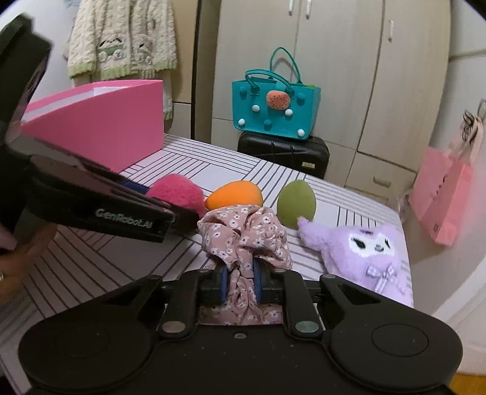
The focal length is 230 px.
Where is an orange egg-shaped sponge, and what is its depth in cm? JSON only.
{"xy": [235, 194], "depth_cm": 19.3}
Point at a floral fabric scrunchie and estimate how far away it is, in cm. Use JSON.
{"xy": [246, 240], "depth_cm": 13.9}
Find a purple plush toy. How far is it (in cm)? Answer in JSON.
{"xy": [364, 252], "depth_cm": 14.7}
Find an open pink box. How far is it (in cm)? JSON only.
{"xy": [100, 121], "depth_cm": 20.3}
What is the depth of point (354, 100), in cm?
76.0
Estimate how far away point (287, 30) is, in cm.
67.8
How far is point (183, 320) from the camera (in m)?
0.063
